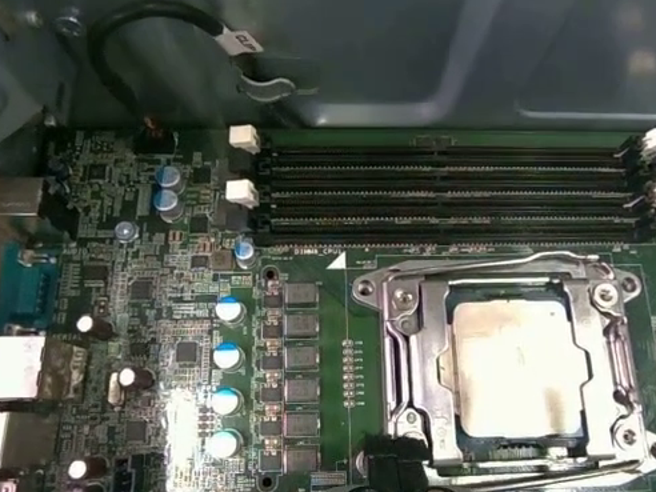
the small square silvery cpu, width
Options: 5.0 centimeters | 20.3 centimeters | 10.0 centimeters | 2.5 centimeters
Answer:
5.0 centimeters
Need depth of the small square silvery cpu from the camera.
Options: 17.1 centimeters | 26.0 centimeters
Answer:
17.1 centimeters
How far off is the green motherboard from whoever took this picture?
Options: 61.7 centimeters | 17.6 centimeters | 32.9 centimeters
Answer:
17.6 centimeters
